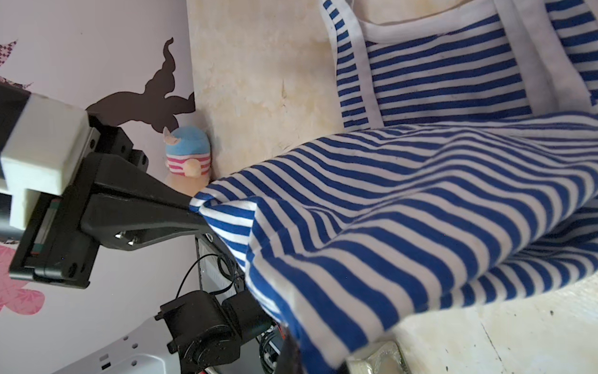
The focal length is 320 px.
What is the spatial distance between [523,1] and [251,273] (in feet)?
0.660

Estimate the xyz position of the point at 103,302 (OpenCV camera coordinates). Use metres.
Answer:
(-0.388, 0.213, 0.676)

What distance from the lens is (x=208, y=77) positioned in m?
0.569

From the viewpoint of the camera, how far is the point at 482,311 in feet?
0.789

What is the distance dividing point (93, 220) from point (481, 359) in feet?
0.948

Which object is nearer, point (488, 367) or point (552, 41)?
point (552, 41)

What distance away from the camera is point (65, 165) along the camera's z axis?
0.144 m

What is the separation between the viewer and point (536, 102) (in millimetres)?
177

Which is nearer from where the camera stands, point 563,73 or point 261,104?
point 563,73

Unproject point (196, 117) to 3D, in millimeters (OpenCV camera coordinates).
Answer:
(-205, -133, 653)

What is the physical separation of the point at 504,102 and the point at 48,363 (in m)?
0.833

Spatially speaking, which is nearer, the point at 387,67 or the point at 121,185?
the point at 121,185

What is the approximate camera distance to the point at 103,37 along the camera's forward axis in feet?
1.860

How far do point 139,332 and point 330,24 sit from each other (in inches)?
15.61

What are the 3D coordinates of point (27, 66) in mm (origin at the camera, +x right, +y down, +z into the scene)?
(-429, -180, 521)

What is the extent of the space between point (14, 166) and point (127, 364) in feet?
1.046

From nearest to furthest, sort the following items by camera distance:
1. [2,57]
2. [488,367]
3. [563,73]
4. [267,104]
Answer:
[563,73] → [488,367] → [267,104] → [2,57]

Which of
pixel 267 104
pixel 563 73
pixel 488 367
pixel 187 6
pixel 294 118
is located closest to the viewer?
pixel 563 73

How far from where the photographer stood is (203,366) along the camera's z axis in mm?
412

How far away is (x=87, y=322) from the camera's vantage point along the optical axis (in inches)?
26.32

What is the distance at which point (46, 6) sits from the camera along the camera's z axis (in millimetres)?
517

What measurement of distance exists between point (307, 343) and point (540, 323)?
0.210m

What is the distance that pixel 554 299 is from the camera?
199 millimetres
